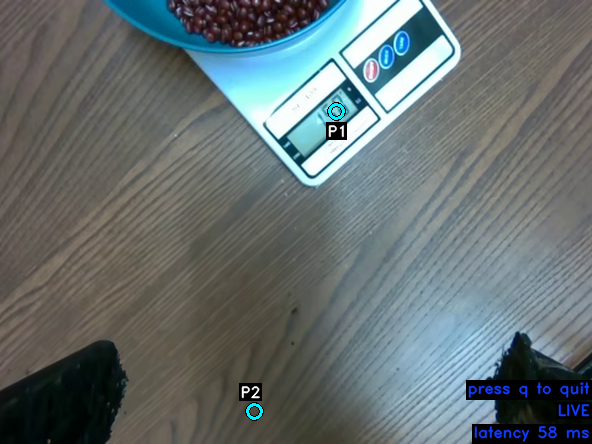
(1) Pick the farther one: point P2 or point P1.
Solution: Point P2 is more distant.
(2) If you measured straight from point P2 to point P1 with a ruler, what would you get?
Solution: About 25.1cm, straight-line.
